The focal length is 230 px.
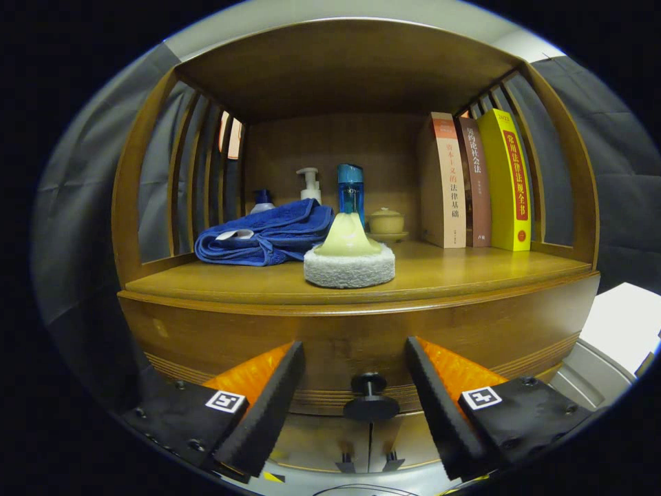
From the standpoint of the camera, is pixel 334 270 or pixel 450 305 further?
pixel 334 270

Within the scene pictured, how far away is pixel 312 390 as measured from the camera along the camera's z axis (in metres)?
0.153

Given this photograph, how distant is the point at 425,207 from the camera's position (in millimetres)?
435

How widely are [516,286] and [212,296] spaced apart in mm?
256

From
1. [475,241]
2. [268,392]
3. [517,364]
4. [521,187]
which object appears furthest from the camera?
[475,241]

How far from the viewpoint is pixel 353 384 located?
0.144 meters

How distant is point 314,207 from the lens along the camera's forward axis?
1.200 feet

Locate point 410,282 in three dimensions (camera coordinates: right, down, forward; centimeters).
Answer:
(6.4, 3.1, 17.1)

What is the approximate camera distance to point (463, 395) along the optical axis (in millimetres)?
58

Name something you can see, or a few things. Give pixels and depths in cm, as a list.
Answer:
- small lidded cup (386,221): 41.8 cm
- countertop (442,275): 18.0 cm
- white pump bottle (310,185): 47.8 cm
- round dark knob (370,397): 11.4 cm
- folded blue towel (266,238): 26.5 cm
- blue bottle (350,185): 43.7 cm

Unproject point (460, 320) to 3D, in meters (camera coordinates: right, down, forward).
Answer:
(0.093, 0.060, 0.136)

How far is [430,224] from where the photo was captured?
16.21 inches

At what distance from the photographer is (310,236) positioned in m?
0.278

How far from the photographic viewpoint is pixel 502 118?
0.750ft

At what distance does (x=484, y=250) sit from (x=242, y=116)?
0.629 metres

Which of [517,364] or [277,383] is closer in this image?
[277,383]

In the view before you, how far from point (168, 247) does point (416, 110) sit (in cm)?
63.0

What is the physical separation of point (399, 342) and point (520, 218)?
29.0cm
